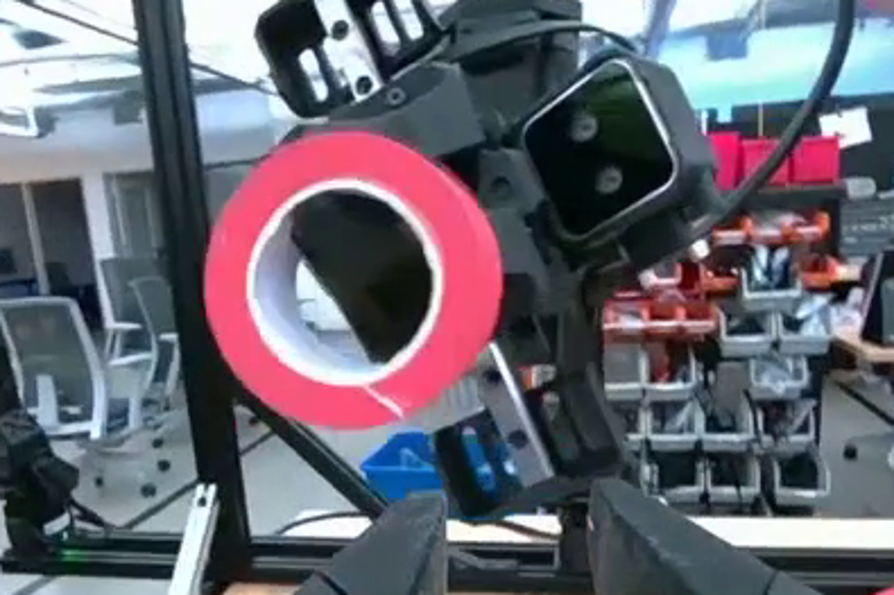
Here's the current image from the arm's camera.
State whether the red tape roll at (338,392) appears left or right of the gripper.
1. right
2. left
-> 2.
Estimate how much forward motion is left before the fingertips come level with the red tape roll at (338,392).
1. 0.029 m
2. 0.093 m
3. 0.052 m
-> 3.
